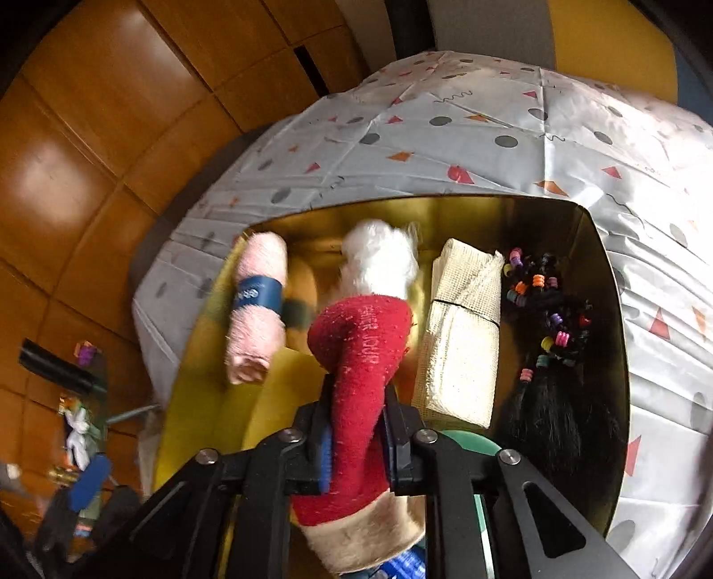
Query: If I'm looking through this camera, how far away is the cream cuff at (365, 533) (meters)? Return JSON.
Result: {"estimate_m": 0.086}
Query: If I'm looking through this camera, how far away is the towel at (259, 307) (meters)? Return JSON.
Result: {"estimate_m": 0.185}
Query: If I'm looking through this camera, how far away is the surface at (253, 419) (meters)? Return JSON.
Result: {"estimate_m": 0.158}
Query: If I'm looking through this camera, how far away is the puff at (379, 258) (meters)? Return JSON.
Result: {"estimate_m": 0.154}
Query: If I'm looking through this camera, how far away is the surface at (545, 425) (meters)? Return JSON.
Result: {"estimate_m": 0.096}
